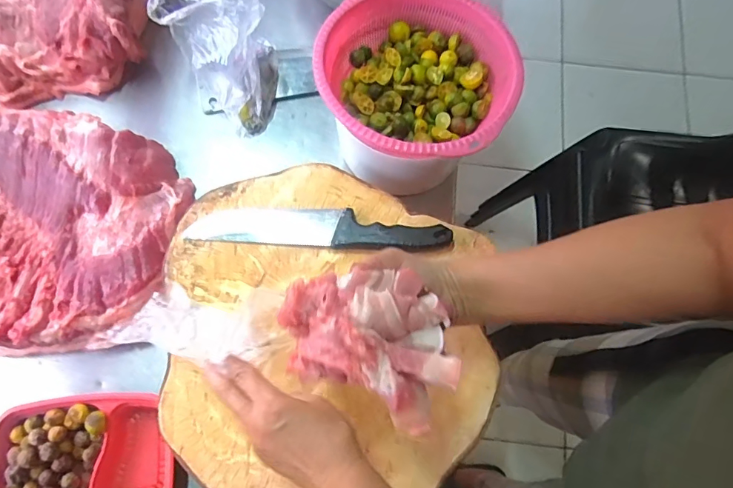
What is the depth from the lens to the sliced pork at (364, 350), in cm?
36.0
